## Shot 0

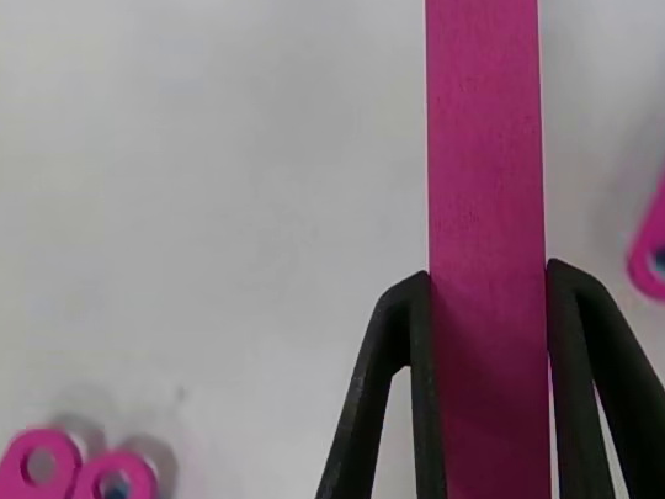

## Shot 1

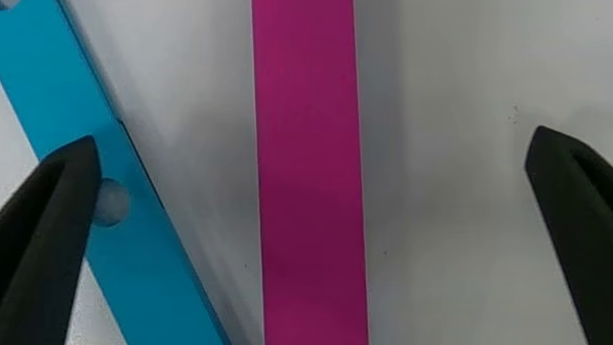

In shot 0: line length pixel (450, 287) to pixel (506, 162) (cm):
2.3
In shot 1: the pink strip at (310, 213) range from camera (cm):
12.5
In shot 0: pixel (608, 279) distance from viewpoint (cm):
18.8
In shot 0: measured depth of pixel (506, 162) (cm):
13.2
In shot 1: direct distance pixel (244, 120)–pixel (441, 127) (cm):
4.0
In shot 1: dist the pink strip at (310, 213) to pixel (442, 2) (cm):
5.3
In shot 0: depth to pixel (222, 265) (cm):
21.2
